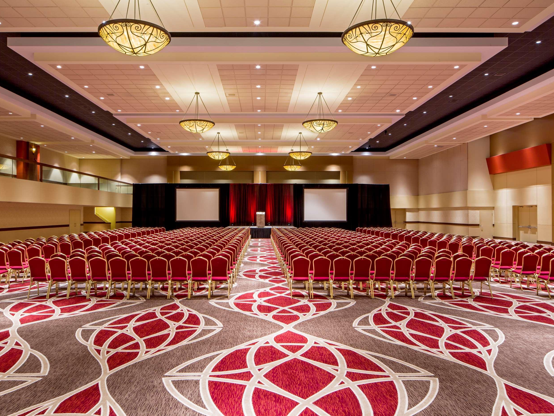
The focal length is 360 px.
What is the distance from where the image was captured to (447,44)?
9.16 metres

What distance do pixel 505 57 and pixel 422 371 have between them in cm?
1077

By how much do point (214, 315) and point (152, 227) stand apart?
66.5 feet

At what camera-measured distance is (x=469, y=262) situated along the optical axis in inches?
268

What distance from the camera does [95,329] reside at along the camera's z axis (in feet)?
15.4

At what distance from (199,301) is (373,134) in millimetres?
14472

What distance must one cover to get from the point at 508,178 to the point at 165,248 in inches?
732

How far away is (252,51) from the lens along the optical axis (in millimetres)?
9161

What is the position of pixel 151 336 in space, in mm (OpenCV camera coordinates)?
(-1575, 1602, 4439)

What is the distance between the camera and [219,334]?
14.9ft

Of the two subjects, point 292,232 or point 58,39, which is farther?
point 292,232

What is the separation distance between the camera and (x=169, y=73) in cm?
996

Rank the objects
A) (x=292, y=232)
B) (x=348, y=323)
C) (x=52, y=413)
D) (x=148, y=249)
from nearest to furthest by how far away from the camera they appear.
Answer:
(x=52, y=413) → (x=348, y=323) → (x=148, y=249) → (x=292, y=232)

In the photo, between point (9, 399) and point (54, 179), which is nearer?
point (9, 399)

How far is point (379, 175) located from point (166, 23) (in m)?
21.8

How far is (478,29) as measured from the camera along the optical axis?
27.3ft

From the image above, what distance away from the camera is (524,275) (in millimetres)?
8015

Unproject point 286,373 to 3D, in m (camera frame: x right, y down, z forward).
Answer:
(0.09, 1.58, 3.46)

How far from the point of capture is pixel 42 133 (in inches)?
639

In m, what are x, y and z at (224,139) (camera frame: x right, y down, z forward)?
(-2.99, -3.84, 20.10)

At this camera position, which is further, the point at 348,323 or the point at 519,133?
the point at 519,133

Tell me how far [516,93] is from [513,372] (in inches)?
495

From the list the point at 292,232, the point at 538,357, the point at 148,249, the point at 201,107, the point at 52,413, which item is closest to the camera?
the point at 52,413
